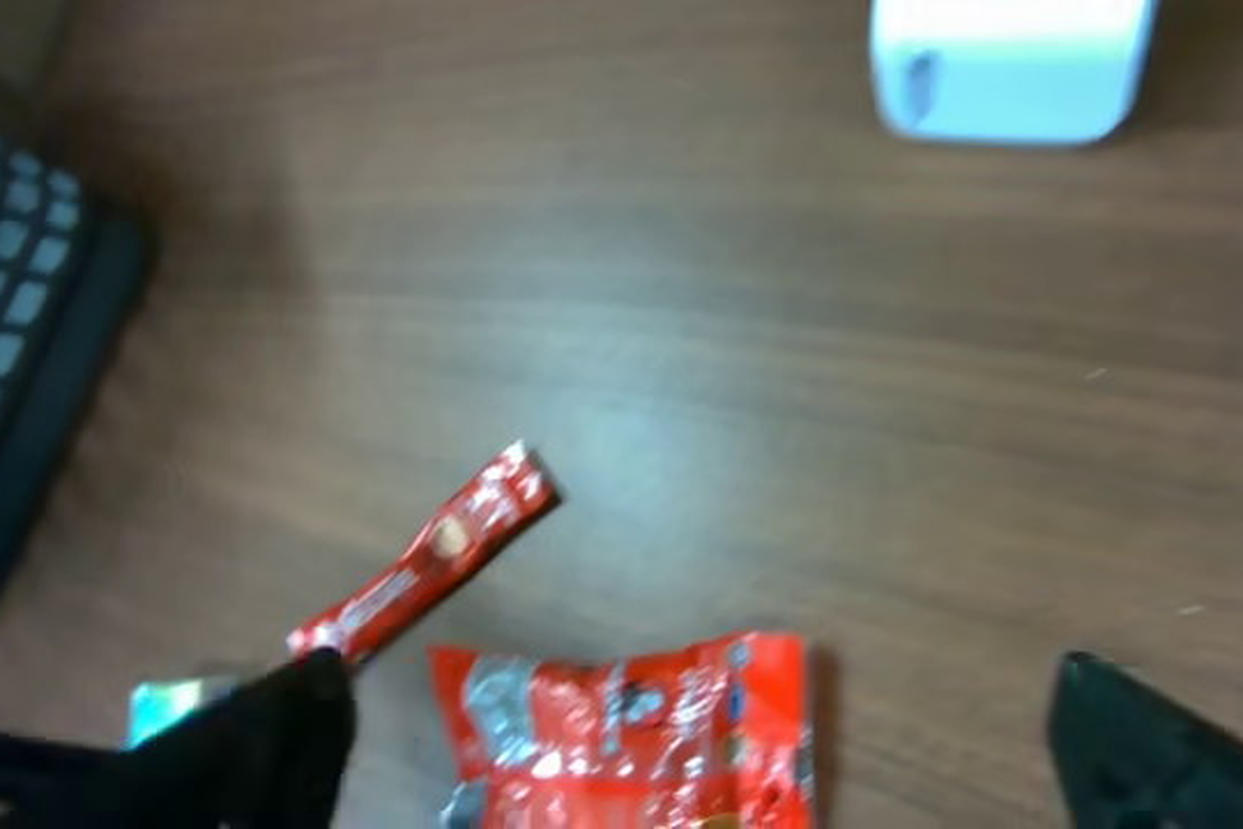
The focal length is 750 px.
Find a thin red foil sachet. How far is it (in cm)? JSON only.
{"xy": [507, 496], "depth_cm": 34.2}
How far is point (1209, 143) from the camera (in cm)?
26.9
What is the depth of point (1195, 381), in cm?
25.5
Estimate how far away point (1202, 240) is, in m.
0.264
